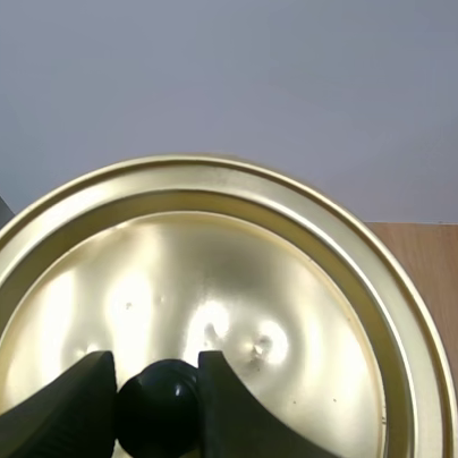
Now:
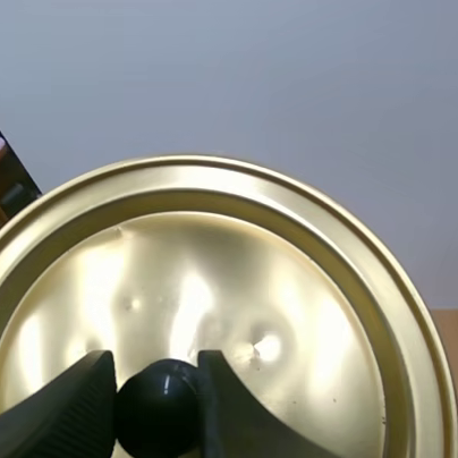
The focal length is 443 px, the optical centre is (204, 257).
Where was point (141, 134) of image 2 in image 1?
out of view
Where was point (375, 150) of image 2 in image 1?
[321, 23]
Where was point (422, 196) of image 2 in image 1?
[367, 91]
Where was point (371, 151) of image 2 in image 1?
[316, 24]
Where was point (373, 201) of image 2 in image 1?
[310, 92]
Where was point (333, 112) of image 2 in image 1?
out of view
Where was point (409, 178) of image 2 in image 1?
[356, 66]
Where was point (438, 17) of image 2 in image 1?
out of view
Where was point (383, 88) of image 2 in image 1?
out of view
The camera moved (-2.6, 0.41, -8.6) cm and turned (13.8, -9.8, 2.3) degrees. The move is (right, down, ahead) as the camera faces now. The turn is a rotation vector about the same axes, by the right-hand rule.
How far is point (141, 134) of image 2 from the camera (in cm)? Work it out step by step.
In image 1: out of view, so can't triangulate
Estimated depth ~ 51.5 cm
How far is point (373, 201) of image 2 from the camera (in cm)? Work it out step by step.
In image 1: (310, 92)
Lens distortion: small
Corrected for the turn = (310, 92) rotated by (-13.8, 9.8, -2.3) degrees = (381, 195)
Disparity in x = 381 - 373 = 8 px, too small to triangulate
Estimated depth ~ 50.5 cm
